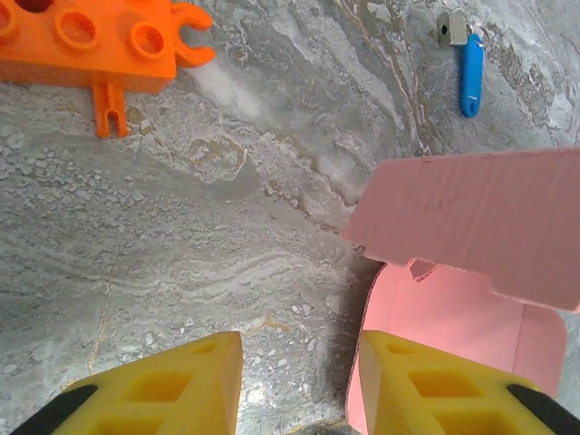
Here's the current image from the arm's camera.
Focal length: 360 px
The up/down move of the end effector in its own frame that lines it up with the orange brick at column 86, row 41 is 7.4 centimeters up.
For the fingertips to be even with the orange brick at column 86, row 41, the arm must advance 2.8 centimeters.
Taken left-right from the claw, the orange brick at column 86, row 41 is located 5.3 centimeters left.
